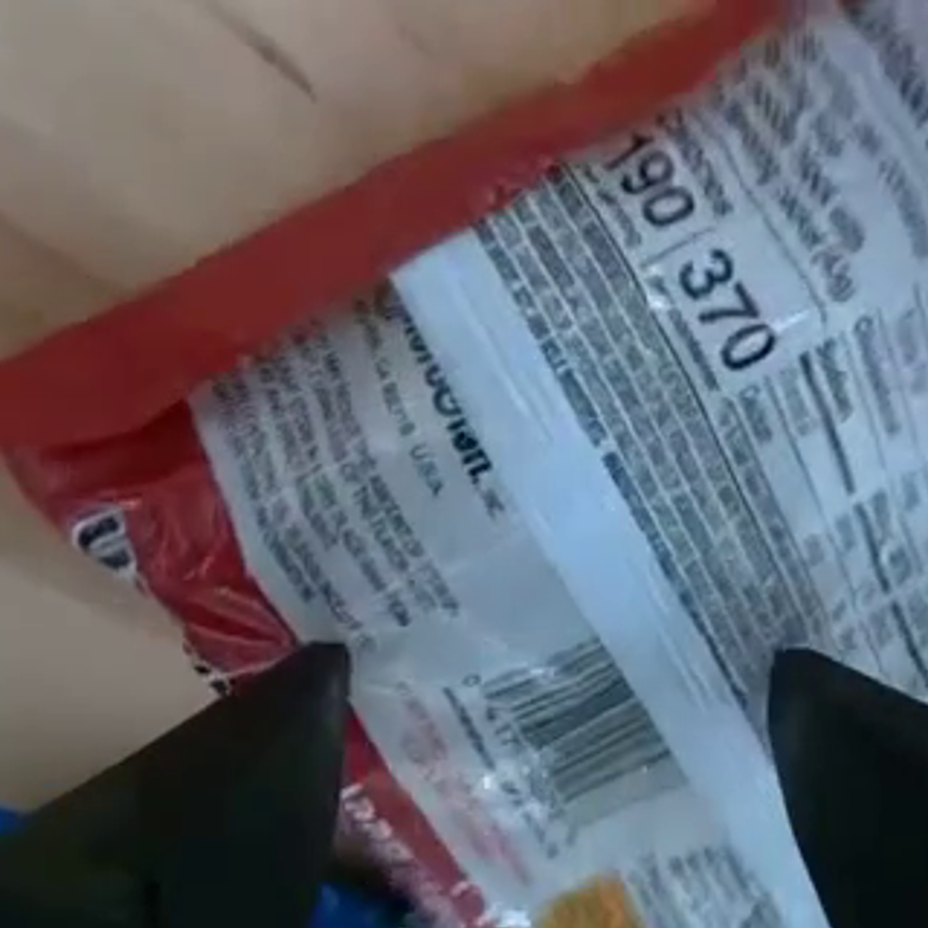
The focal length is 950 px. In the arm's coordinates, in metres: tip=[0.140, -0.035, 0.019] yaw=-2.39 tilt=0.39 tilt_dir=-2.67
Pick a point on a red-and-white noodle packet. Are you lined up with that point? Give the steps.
Red-and-white noodle packet: at (633, 436)
Going straight down, the gripper lands at: (560, 681)
Gap right in the image: about 0.008 m
Gap up in the image: about 0.029 m
Image right, in the arm's axes = (cos(yaw), sin(yaw)) = (cos(-2.39), sin(-2.39)) = (-0.731, -0.683)
Image up, in the arm's axes = (-sin(yaw), cos(yaw)) = (0.683, -0.731)
Move = gap right * image right + gap up * image up = 0.008 * (-0.731, -0.683) + 0.029 * (0.683, -0.731) = (0.014, -0.027) m
Goal = tip + move = (0.140, -0.035) + (0.014, -0.027) = (0.154, -0.062) m
Distance to move = sqrt(0.014^2 + (-0.027)^2) = 0.030 m
Lined up (within 0.02 m)? 0.030 >= 0.02, so no
